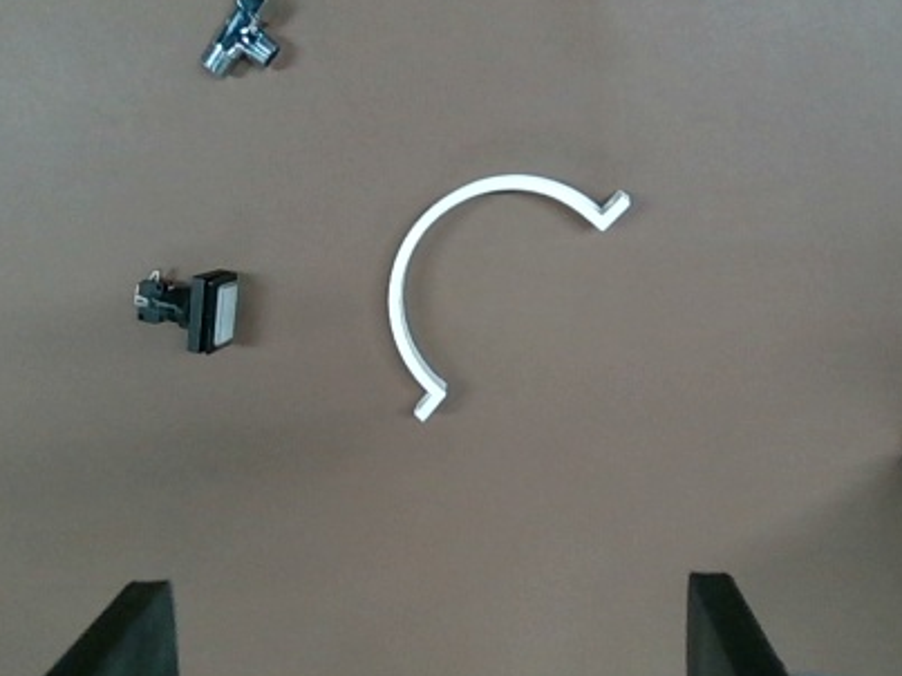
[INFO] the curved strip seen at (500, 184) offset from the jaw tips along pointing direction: 0.400 m.
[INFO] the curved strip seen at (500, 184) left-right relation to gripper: Right.
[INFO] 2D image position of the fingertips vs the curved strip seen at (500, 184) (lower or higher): Lower.
